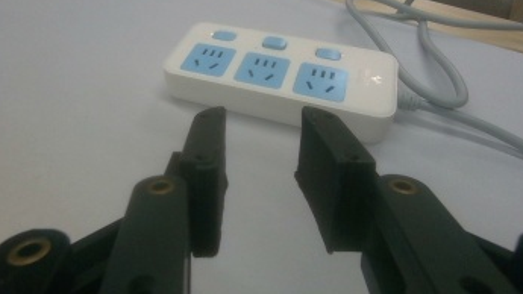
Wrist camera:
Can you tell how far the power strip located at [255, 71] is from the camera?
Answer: The camera is 23.7 cm from the power strip located at [255, 71].
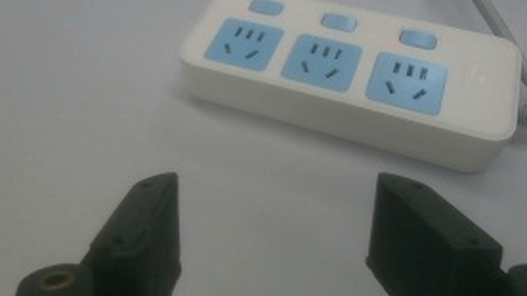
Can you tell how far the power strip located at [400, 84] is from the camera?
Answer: The camera is 19.8 cm from the power strip located at [400, 84].
